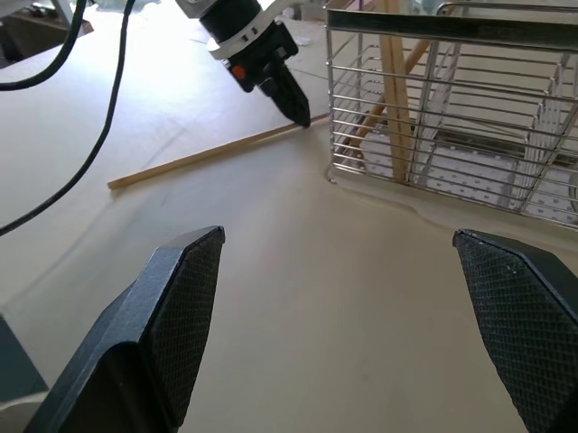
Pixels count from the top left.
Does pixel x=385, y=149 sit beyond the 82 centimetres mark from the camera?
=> No
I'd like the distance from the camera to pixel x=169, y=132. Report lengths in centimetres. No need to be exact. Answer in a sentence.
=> Pixel x=169, y=132 sits 40 centimetres from the camera.
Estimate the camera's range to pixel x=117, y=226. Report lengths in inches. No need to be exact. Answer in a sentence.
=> The z-distance from the camera to pixel x=117, y=226 is 12 inches.
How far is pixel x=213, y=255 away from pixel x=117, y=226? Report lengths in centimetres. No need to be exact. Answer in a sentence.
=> Going straight from pixel x=213, y=255 to pixel x=117, y=226 covers 25 centimetres.
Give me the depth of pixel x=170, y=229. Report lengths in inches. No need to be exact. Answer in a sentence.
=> Seen from the camera, pixel x=170, y=229 lies at a depth of 12 inches.
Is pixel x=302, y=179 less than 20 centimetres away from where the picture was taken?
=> No
